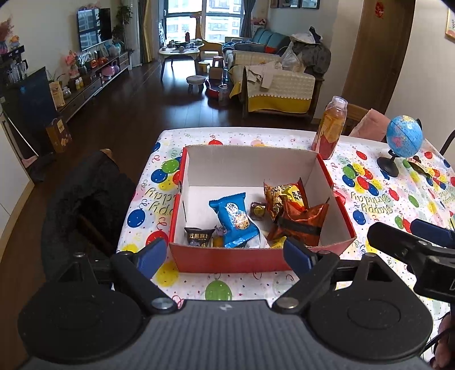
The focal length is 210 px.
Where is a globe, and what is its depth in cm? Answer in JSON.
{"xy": [403, 136], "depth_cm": 45.8}
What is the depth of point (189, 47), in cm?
298.7
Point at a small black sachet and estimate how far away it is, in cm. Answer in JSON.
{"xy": [198, 236], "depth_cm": 35.7}
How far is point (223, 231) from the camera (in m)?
0.358
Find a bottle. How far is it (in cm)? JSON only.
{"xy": [330, 128], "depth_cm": 51.4}
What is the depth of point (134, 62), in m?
3.610
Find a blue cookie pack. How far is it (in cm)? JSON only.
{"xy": [234, 219], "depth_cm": 33.4}
